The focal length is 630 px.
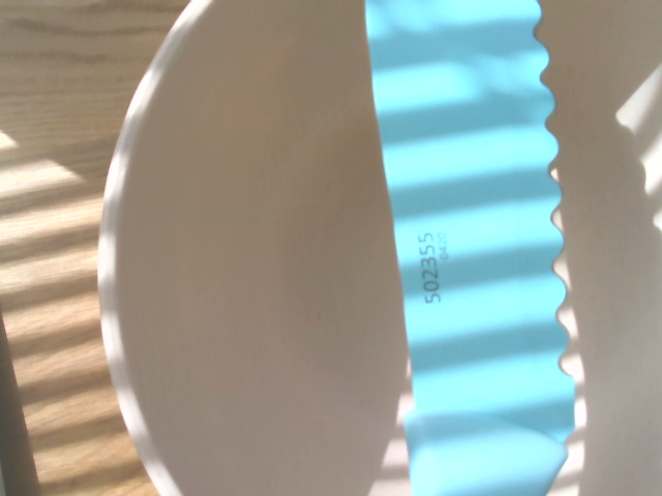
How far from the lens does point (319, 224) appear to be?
21.8cm

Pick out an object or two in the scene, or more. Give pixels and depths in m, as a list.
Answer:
- bowl (260, 259): 0.204 m
- serrated striped blade (471, 238): 0.137 m

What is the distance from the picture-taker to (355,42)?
0.190 metres

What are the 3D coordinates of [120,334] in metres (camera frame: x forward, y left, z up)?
(0.138, 0.046, -0.020)

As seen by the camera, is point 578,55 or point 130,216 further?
point 578,55

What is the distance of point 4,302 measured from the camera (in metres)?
0.228

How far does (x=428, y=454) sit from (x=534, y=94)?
82 millimetres

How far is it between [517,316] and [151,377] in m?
0.084

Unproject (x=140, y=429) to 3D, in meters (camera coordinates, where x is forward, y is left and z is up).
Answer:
(0.136, 0.041, -0.040)

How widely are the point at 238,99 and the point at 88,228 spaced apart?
0.301 feet

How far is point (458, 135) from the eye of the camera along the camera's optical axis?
0.139 m

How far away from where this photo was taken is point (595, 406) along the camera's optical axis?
8.88 inches

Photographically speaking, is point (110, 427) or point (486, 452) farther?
point (110, 427)

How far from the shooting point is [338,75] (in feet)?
0.649

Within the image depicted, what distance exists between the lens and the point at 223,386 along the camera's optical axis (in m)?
0.180

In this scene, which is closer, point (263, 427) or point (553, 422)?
point (553, 422)

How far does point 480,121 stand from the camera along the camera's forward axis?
139 millimetres
